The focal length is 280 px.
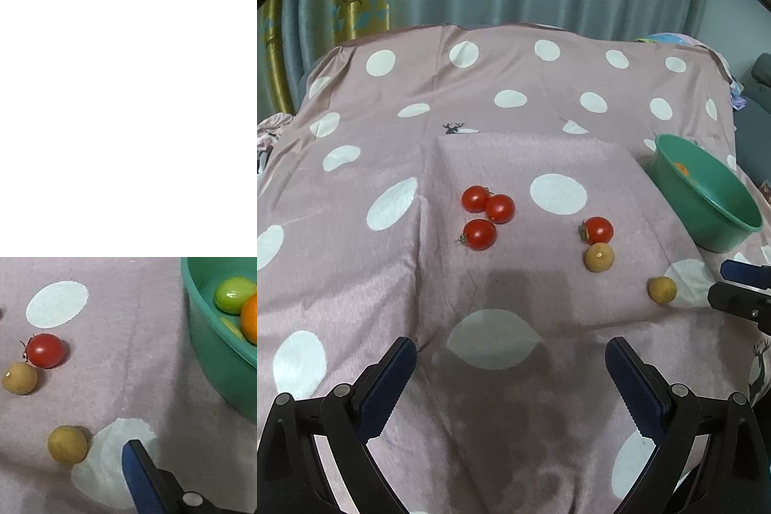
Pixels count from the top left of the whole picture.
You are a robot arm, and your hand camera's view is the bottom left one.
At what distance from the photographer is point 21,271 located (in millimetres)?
296

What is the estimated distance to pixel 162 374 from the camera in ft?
0.599

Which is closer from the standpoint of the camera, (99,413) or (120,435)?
(120,435)

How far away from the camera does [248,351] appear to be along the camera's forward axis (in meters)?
0.132

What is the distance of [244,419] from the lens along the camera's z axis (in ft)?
0.631

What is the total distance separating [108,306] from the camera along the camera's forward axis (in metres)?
0.251

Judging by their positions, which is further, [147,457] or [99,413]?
[99,413]

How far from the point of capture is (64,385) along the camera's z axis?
213mm

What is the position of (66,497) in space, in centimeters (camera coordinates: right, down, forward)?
(-3.1, 6.2, 13.9)

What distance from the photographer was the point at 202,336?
0.592 ft

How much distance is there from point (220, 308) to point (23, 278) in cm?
22.4

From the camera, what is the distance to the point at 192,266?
0.648ft

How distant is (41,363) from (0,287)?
14.8 centimetres

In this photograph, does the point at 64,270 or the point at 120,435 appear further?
the point at 64,270

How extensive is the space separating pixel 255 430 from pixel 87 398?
130mm

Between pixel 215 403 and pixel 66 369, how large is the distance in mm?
121

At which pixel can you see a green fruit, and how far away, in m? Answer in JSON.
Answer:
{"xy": [234, 294], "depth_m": 0.233}

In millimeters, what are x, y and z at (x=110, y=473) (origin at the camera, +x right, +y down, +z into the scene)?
(-9, 51, 155)
